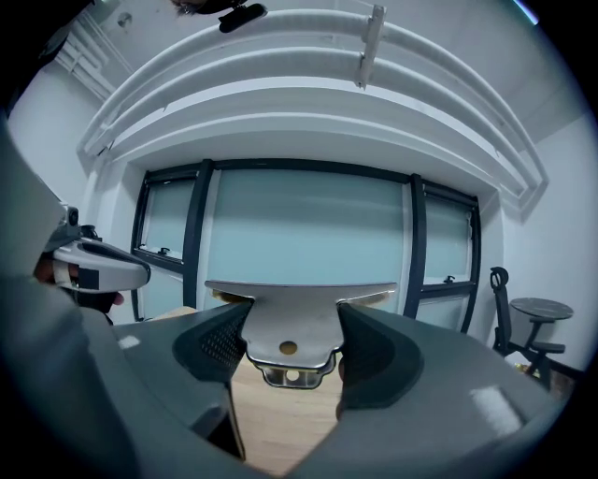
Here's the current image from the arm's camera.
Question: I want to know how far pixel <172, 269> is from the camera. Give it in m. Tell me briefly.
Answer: Approximately 0.934 m.

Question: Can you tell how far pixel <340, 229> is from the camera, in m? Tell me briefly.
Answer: 0.937 m.

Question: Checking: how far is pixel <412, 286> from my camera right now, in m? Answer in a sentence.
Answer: I'd say 0.788 m.

